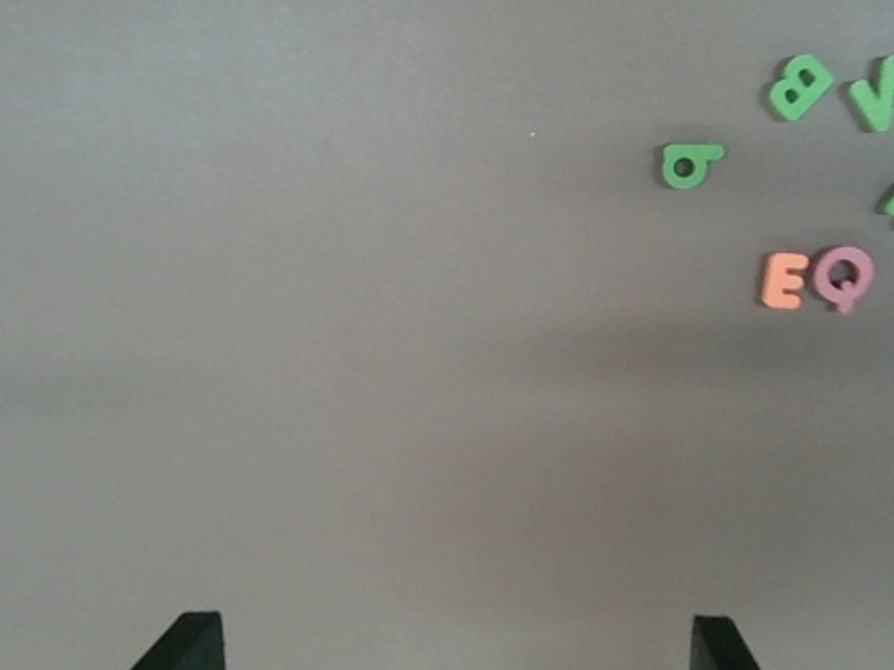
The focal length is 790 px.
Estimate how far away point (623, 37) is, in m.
0.424
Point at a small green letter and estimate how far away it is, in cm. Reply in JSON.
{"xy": [807, 80], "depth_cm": 42.7}
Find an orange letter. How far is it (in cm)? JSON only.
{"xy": [782, 268], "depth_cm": 45.2}
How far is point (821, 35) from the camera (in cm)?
42.2
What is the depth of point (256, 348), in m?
0.476
